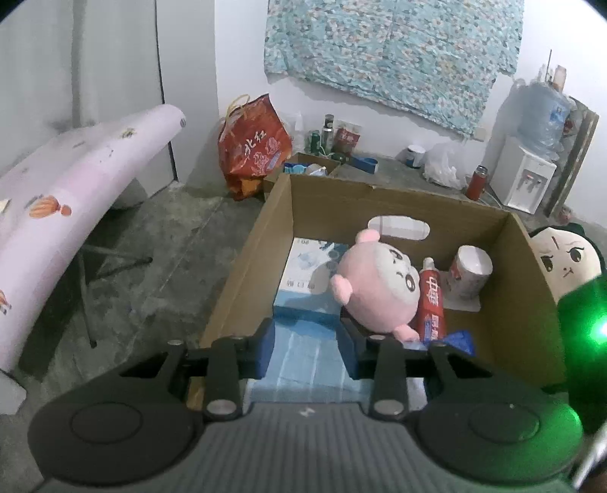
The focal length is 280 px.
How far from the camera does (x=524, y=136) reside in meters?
1.061

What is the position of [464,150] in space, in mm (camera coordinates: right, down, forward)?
(916, -617, 1356)

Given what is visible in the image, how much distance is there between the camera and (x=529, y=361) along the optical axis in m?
0.193

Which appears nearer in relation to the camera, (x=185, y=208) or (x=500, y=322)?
(x=500, y=322)

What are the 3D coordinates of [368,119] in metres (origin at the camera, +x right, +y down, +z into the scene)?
(0.346, -0.760, 1.396)

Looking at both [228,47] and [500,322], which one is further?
[228,47]

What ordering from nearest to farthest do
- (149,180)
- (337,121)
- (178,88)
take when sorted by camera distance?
(178,88) → (149,180) → (337,121)

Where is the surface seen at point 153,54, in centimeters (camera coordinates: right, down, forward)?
(-59.5, -79.9, 77.1)

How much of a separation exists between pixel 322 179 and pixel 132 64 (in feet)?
3.253

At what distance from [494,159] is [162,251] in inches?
68.88

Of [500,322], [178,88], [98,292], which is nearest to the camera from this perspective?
[500,322]

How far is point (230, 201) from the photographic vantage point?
1.129 metres

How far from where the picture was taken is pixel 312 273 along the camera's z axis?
1.035 ft

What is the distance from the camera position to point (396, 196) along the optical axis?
29.5cm

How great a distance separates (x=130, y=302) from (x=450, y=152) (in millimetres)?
1652

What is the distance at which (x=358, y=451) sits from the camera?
4.7cm

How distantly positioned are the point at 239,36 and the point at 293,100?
1.778ft

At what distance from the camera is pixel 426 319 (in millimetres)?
273

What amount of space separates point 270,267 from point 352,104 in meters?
1.398

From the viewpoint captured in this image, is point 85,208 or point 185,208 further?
point 185,208

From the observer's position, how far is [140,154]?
53.5 centimetres

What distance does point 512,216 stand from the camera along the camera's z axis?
0.849 feet

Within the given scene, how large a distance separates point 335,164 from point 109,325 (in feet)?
3.677
